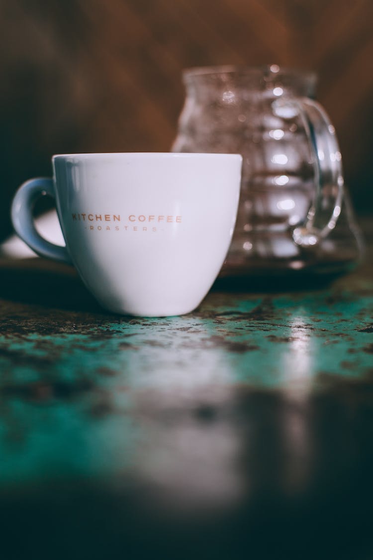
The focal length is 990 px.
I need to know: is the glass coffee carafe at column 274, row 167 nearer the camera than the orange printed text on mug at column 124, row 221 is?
No.

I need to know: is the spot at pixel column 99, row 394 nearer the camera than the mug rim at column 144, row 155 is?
Yes.

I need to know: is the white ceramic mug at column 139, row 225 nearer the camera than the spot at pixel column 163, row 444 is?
No.

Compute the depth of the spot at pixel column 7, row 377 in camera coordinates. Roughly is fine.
42 centimetres.

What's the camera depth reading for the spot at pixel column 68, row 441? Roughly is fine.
36 centimetres.

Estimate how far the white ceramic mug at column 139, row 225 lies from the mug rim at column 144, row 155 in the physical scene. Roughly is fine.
4 centimetres.

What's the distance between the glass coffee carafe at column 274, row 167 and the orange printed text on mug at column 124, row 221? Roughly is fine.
14 centimetres.

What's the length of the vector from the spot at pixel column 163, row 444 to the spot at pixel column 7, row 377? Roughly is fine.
9 centimetres.

